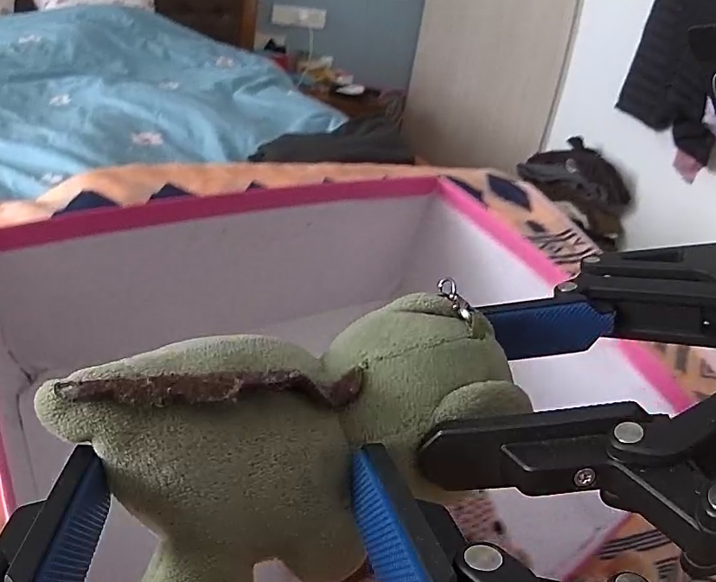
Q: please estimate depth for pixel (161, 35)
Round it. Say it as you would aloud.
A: one hundred forty-five centimetres
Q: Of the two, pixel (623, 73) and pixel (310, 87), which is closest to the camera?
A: pixel (623, 73)
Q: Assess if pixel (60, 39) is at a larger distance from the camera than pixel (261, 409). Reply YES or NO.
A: YES
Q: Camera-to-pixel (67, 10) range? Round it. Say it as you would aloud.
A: one hundred thirty-one centimetres
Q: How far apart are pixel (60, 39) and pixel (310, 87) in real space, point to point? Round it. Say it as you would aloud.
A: one hundred five centimetres
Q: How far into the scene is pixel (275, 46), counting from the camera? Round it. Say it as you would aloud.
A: two hundred seven centimetres
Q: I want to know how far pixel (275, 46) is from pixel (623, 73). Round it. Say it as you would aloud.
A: one hundred thirty-eight centimetres
